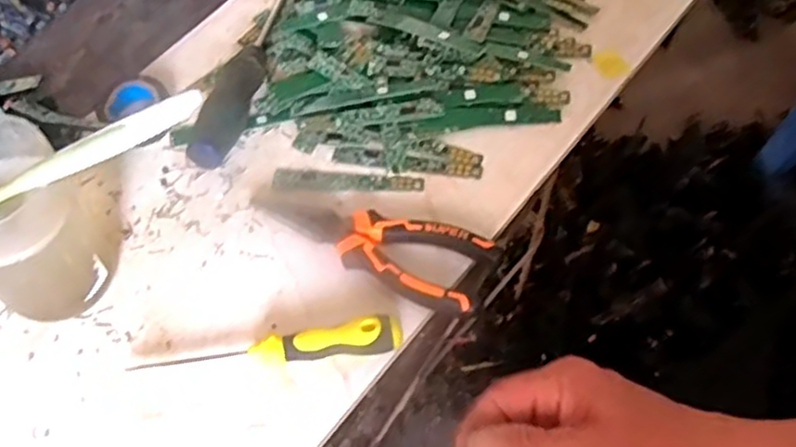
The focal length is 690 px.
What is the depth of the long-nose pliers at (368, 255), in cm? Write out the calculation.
Edge pixels: (251, 200), (485, 278)
Physical size across the view ≈ 15.1 cm
Size in the image = sqrt((485 - 251)^2 + (278 - 200)^2) = 247 px
Depth = focal length * physical size / size in the image = 690 * 15.1 / 247 = 42.2 cm
